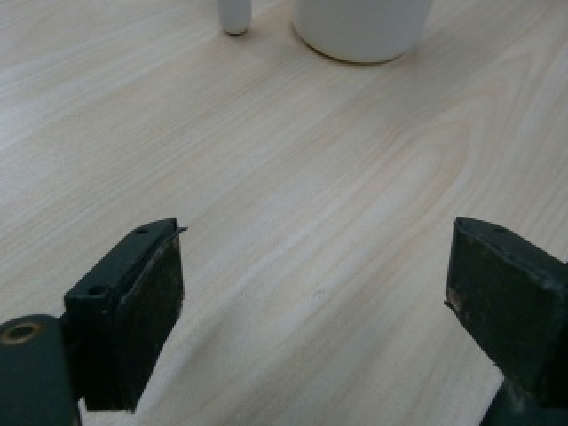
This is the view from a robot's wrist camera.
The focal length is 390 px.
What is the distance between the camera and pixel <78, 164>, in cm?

Around 16 cm.

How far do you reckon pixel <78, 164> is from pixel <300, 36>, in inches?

Best guess: 5 in.

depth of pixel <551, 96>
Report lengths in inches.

About 8 in.

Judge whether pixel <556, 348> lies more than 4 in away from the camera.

Nope.

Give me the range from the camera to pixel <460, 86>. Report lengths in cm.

It's 20 cm away.

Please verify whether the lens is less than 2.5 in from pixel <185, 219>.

Nope.

